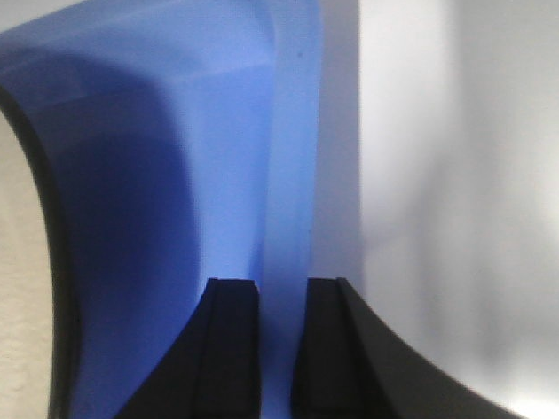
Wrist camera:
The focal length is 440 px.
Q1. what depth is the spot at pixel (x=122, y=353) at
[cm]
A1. 20.2 centimetres from the camera.

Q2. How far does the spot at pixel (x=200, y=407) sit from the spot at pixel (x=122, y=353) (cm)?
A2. Somewhere around 15.4 centimetres.

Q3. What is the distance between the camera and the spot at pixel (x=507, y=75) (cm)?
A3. About 15.3 centimetres from the camera.

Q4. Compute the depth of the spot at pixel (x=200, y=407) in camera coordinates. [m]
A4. Depth: 0.066 metres.

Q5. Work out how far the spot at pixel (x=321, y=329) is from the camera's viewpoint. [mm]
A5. Its depth is about 88 millimetres.

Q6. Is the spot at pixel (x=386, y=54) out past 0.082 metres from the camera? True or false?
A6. True

